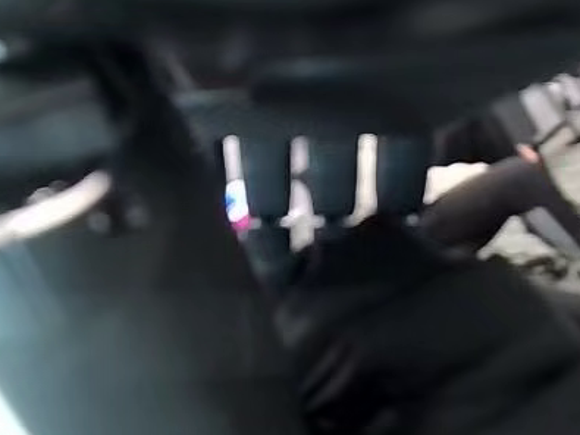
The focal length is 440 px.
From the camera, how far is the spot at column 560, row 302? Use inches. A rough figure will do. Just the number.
3
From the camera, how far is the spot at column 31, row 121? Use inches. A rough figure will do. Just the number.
2
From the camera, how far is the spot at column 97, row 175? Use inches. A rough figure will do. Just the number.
2
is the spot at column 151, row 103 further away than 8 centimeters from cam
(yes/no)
no
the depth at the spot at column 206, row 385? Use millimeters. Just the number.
66
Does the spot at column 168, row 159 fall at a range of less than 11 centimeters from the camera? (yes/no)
yes
